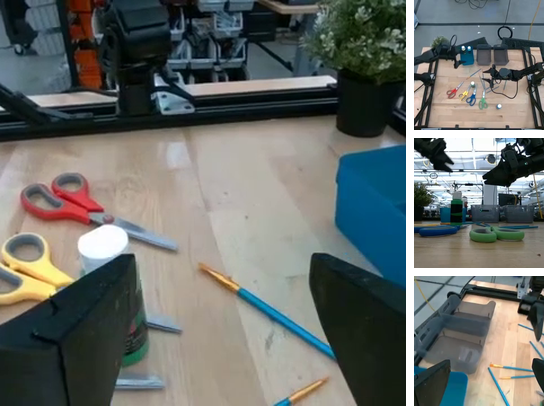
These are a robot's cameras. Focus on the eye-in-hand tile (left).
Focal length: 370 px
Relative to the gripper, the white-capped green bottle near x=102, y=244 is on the left.
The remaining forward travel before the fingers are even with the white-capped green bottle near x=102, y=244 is 7.9 centimeters.
